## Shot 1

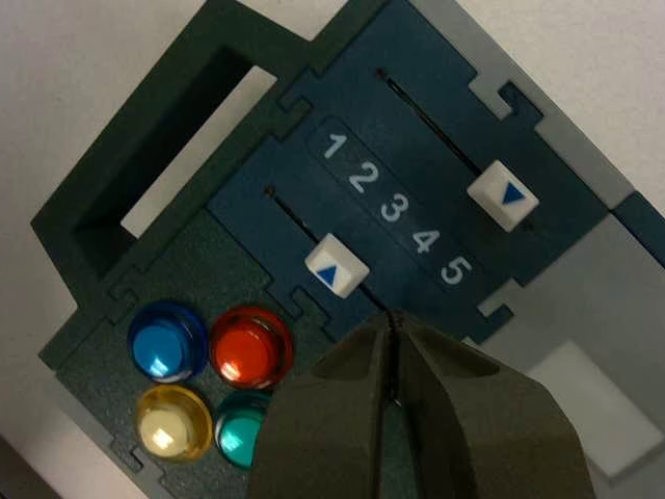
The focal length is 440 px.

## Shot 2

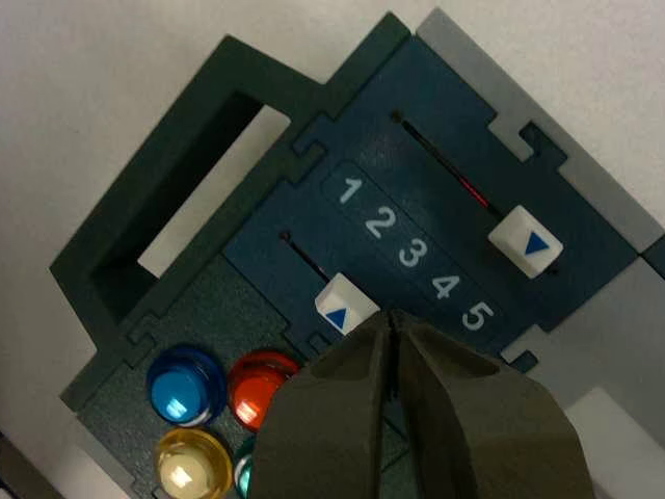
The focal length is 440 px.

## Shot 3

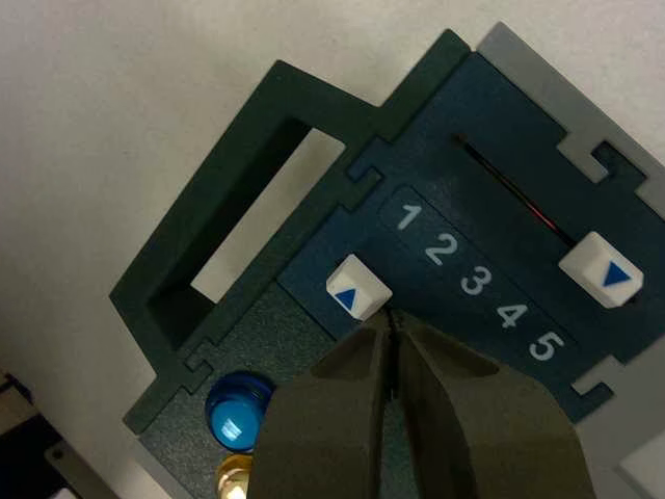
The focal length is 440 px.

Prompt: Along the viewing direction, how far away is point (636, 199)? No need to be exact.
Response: Its depth is about 0.12 meters.

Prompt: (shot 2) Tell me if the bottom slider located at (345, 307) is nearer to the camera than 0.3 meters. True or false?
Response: true

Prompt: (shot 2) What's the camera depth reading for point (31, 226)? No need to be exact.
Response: The camera is 0.29 meters from point (31, 226).

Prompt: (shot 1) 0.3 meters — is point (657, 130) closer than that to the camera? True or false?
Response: true

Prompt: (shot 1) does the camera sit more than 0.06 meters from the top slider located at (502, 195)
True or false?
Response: true

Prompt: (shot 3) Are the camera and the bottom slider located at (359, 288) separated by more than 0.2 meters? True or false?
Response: false

